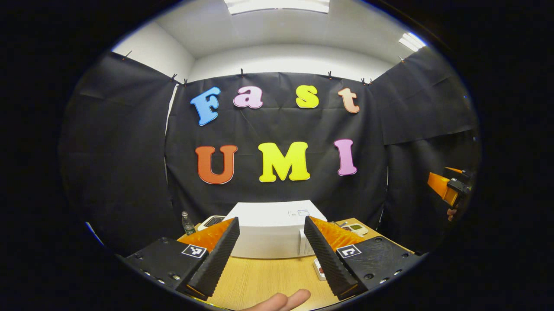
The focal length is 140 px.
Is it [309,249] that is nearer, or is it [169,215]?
[309,249]

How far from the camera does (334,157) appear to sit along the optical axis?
94.5 cm

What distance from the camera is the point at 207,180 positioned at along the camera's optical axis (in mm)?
886

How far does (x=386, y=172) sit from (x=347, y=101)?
78.0 centimetres

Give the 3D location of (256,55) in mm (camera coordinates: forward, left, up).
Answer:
(1094, 198, 1239)

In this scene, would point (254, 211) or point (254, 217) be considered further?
point (254, 211)

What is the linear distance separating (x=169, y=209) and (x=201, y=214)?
0.270 meters

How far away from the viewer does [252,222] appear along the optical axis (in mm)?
467

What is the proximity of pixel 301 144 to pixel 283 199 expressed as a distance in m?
0.462

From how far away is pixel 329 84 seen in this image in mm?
1040

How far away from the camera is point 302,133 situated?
982 mm

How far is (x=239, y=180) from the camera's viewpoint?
91.9 cm

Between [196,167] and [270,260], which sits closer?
[270,260]

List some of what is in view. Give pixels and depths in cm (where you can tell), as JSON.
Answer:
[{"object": "table", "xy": [259, 280]}, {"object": "microwave", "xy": [273, 233], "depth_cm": 43.6}]

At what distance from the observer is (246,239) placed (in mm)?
433

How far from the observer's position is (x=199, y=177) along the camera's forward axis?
89.0 centimetres

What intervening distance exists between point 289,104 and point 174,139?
952 mm

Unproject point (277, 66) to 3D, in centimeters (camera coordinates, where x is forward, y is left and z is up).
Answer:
(107.0, -1.8, 99.7)
